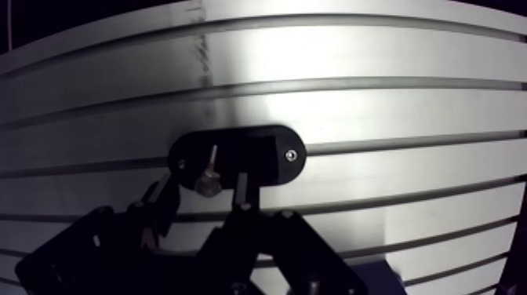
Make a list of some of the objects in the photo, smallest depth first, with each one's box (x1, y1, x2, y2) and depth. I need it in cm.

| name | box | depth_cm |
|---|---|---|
| metal key | [194, 145, 221, 198] | 18.0 |
| black oval plate | [169, 126, 307, 190] | 21.8 |

